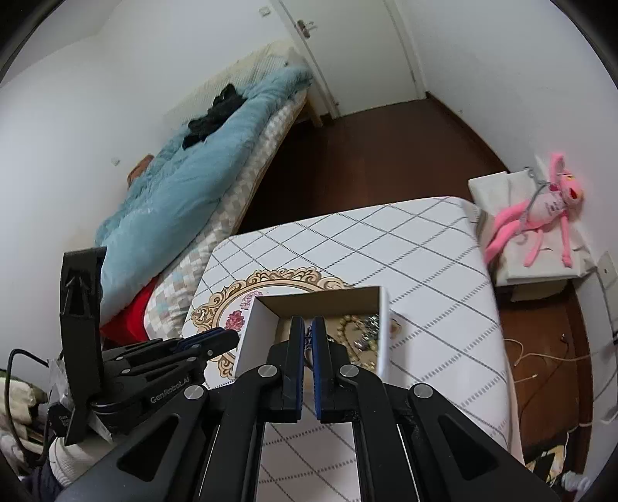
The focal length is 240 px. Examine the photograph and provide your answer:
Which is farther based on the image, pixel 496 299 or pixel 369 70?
pixel 369 70

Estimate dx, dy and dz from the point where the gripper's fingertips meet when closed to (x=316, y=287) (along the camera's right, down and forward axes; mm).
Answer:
(14, 4, 249)

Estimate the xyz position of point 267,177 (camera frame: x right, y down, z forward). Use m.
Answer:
(-0.298, -0.632, 1.687)

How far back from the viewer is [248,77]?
4.958ft

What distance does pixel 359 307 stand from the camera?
11.76 inches

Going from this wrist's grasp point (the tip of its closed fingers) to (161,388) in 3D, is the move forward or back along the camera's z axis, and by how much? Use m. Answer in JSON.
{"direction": "back", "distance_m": 0.025}

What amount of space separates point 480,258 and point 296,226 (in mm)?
351

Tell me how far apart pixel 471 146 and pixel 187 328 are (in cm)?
158.5

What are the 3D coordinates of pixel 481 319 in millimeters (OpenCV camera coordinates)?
(220, 72, 236)

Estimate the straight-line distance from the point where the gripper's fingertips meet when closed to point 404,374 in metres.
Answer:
0.192

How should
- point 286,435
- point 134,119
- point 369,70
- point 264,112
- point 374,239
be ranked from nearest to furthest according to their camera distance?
point 286,435
point 374,239
point 264,112
point 369,70
point 134,119

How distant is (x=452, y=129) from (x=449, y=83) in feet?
1.088

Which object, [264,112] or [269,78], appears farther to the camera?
[269,78]

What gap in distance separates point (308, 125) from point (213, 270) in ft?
6.579

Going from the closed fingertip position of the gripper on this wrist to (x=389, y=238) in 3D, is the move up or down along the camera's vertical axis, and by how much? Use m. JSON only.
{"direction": "up", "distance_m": 0.075}

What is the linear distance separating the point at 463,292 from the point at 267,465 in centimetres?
35.5

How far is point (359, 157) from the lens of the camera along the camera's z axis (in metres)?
1.363

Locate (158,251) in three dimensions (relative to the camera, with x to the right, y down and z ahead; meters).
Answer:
(-0.375, -0.026, 0.518)

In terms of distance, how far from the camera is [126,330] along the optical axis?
0.508 meters

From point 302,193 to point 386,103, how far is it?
1.339m

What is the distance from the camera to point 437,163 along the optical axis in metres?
1.068

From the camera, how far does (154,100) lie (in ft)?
5.616

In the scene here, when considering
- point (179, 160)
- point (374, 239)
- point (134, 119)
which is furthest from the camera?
point (134, 119)

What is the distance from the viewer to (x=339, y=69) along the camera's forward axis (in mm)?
1525

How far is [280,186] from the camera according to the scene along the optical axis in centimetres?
151.9

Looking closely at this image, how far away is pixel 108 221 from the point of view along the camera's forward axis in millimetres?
1088

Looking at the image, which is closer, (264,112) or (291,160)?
(264,112)
